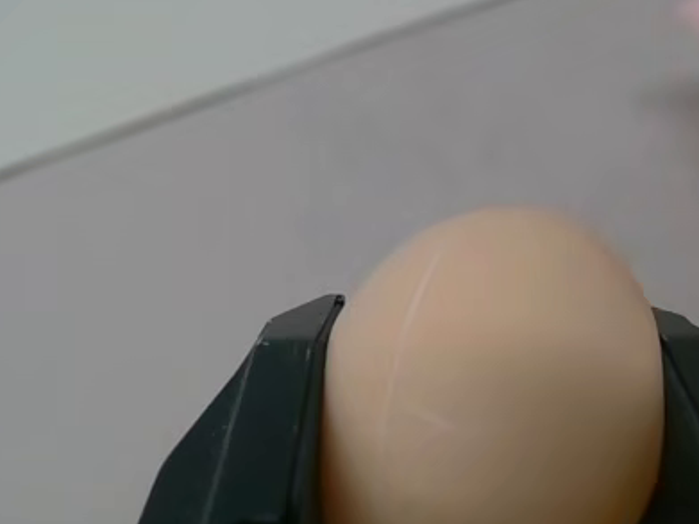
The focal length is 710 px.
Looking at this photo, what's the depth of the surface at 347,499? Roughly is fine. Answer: 7 centimetres.
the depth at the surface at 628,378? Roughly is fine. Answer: 7 centimetres.
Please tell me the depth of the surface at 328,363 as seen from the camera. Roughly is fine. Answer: 8 centimetres.
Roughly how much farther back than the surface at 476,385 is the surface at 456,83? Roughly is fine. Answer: 12 centimetres.
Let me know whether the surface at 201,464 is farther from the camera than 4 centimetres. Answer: Yes.
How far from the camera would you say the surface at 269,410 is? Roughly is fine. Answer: 7 centimetres.
